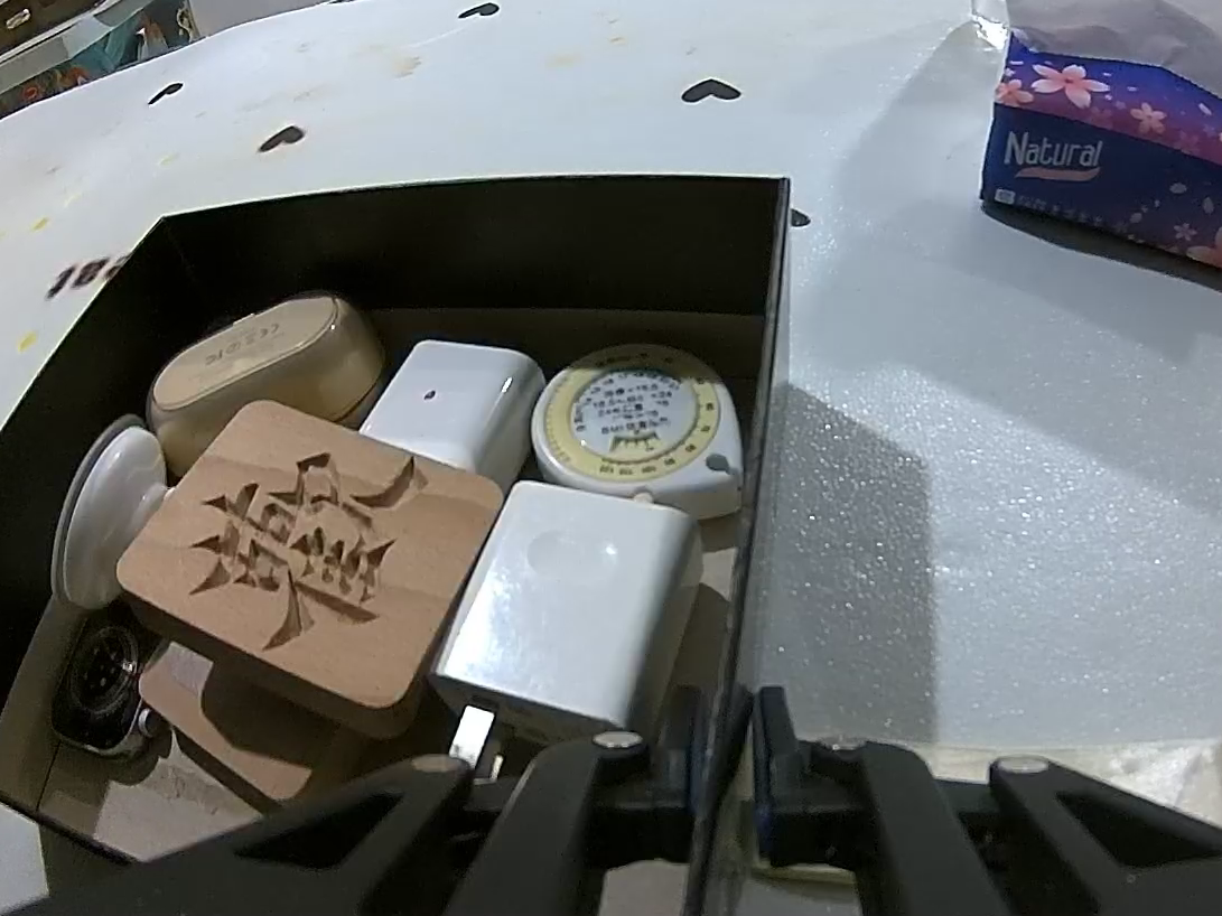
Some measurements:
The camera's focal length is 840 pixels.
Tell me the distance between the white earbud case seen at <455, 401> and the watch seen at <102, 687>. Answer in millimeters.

Close to 126 millimeters.

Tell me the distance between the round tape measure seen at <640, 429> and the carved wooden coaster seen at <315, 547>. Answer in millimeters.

Close to 83 millimeters.

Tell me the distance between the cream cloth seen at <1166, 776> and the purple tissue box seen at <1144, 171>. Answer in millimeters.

Close to 203 millimeters.

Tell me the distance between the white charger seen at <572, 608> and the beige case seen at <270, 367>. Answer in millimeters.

Close to 113 millimeters.

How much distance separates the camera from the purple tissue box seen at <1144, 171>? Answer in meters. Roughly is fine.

0.25 meters, roughly.

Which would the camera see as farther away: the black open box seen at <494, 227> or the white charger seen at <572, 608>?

That would be the black open box.

